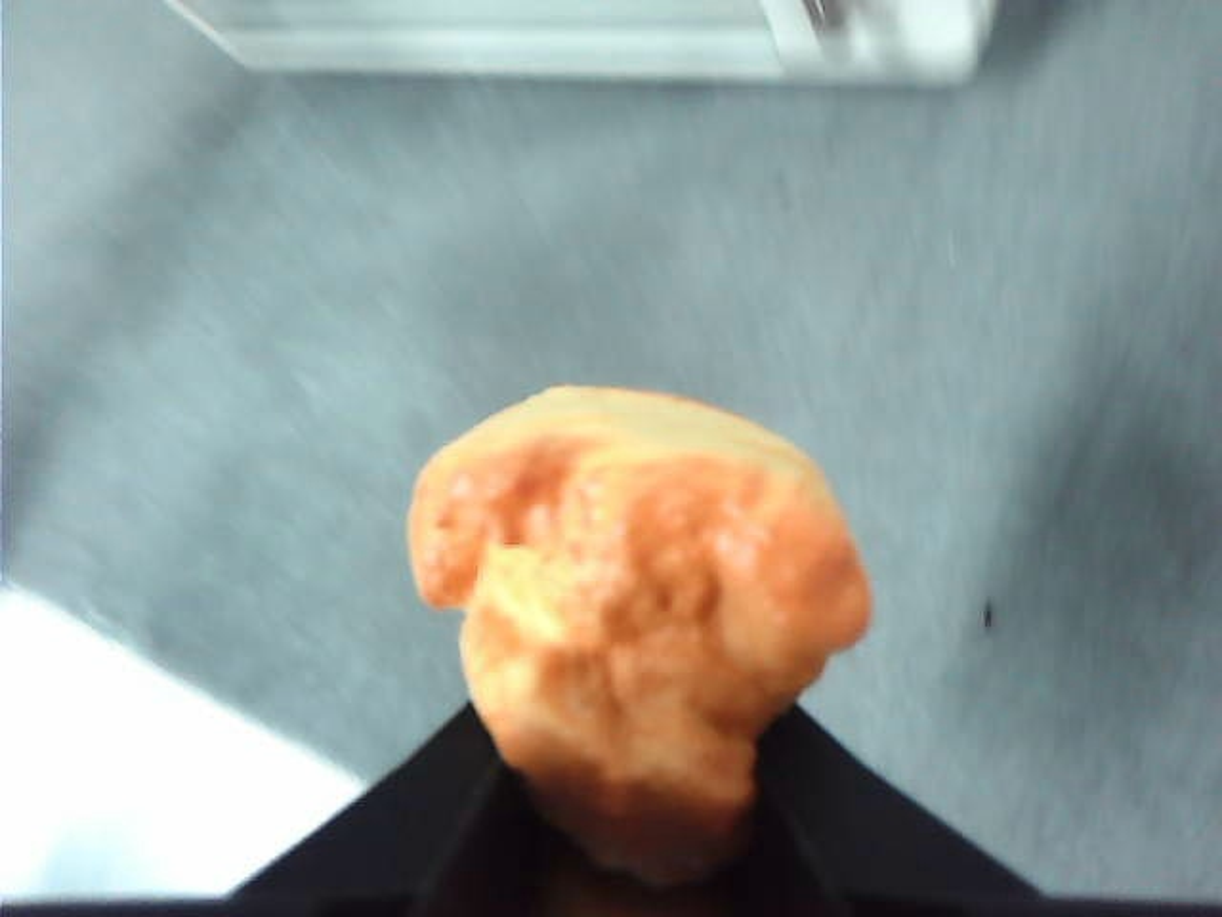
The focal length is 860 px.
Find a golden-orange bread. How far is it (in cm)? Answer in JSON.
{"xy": [640, 595], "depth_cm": 8.0}
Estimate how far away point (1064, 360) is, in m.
0.264
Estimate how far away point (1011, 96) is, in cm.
29.2
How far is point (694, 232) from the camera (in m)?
0.331
